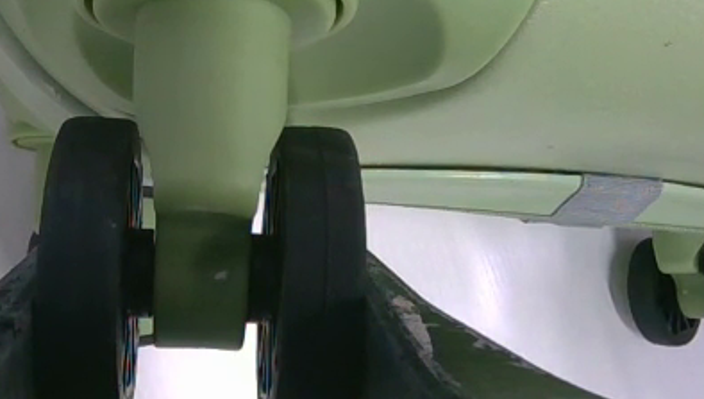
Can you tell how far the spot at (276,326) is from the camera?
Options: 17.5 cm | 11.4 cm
11.4 cm
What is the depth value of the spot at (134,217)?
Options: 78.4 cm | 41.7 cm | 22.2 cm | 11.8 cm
11.8 cm
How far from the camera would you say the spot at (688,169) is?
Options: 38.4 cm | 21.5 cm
21.5 cm
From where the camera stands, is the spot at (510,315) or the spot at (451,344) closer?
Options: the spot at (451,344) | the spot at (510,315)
the spot at (451,344)
